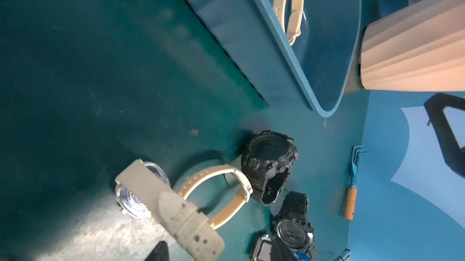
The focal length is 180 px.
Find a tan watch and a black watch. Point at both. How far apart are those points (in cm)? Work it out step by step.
Tan watch: pixel (218, 220), depth ≈ 16.8 cm
Black watch: pixel (270, 153), depth ≈ 17.4 cm
Offset across the image ≈ 7.6 cm
Depth offset = 17.4 − 16.8 = 0.6 cm
Total distance = √(offset across the image² + depth offset²) = √(7.6² + 0.6²) = 7.6 cm
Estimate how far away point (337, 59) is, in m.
0.229
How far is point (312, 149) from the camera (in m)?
0.322
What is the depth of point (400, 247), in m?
0.512
